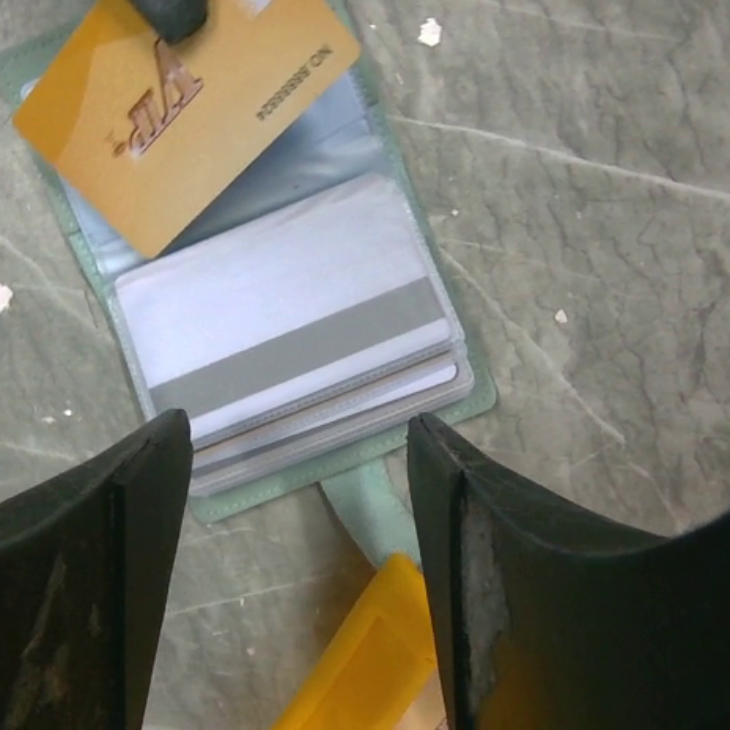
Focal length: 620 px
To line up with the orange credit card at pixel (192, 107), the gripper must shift left.
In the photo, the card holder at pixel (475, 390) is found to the right of the gripper.
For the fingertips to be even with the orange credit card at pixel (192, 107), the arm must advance 6.6 cm.
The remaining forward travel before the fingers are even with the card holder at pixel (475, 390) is 3.2 cm.
